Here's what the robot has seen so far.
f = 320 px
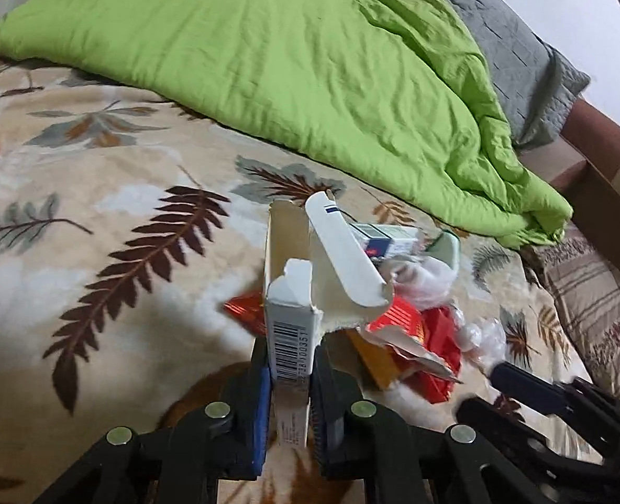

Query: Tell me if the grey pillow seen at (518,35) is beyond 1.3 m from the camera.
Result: No.
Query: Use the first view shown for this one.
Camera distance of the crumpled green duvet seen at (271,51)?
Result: ~0.413 m.
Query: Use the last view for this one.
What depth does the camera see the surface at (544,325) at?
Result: ~0.465 m.
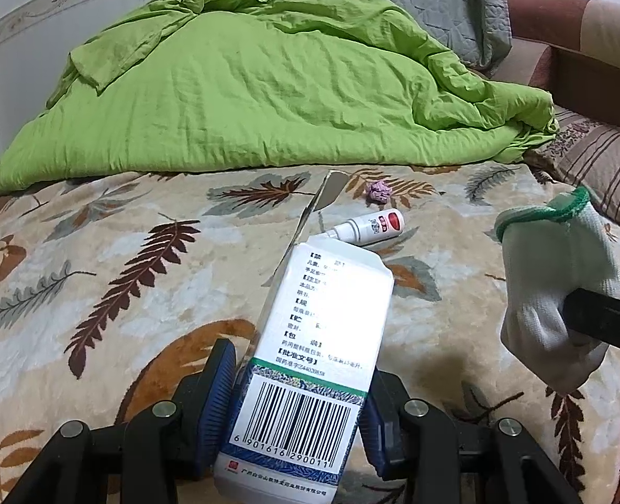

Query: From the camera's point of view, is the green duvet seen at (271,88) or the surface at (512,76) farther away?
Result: The surface at (512,76).
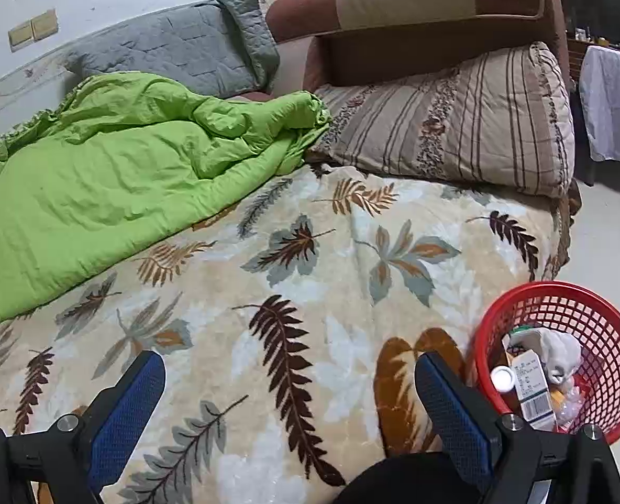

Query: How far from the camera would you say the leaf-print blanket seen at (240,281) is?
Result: ~0.442 m.
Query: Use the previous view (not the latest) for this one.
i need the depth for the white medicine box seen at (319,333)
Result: ~0.091 m.
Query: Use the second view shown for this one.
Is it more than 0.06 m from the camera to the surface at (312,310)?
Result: Yes.
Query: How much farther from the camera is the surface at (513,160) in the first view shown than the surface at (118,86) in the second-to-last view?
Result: 0.132 m.
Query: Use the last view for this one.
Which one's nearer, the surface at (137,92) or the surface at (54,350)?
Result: The surface at (54,350).
